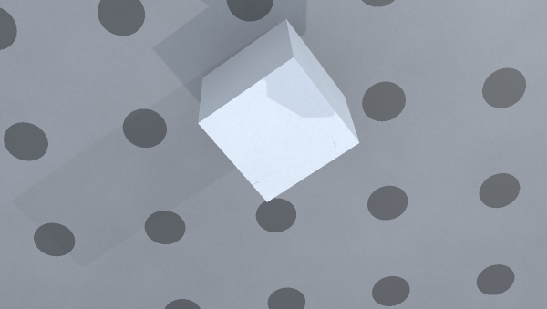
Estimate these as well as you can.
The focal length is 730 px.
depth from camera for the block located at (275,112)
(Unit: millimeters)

Roughly 166 millimeters.

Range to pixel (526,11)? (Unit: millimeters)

Roughly 185 millimeters.

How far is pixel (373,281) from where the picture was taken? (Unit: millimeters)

Roughly 224 millimeters.

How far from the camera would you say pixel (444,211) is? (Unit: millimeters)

Roughly 213 millimeters.

